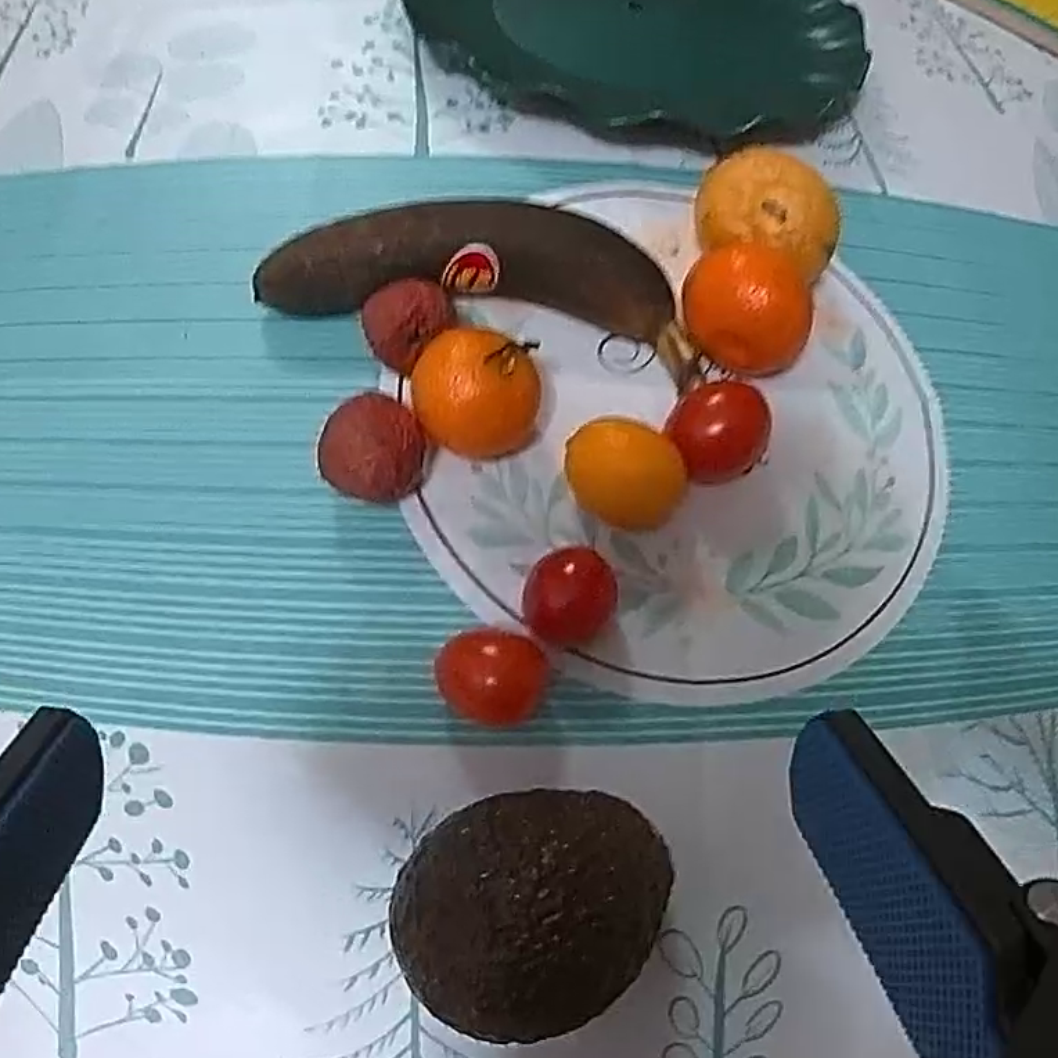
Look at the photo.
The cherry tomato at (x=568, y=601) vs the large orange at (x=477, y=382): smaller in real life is the cherry tomato.
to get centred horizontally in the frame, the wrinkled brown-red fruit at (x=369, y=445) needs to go right.
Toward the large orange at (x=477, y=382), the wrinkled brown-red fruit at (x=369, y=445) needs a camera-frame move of 3.1 cm right, 1.8 cm up and 0.3 cm forward.
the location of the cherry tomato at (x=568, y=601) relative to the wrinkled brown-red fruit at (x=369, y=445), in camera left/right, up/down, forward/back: 5.5 cm right, 4.3 cm down and 1.3 cm back
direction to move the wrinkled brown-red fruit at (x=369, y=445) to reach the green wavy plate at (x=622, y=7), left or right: right
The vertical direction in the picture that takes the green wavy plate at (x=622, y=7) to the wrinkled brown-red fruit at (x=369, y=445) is down.
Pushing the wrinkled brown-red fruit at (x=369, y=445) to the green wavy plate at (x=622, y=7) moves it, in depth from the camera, farther
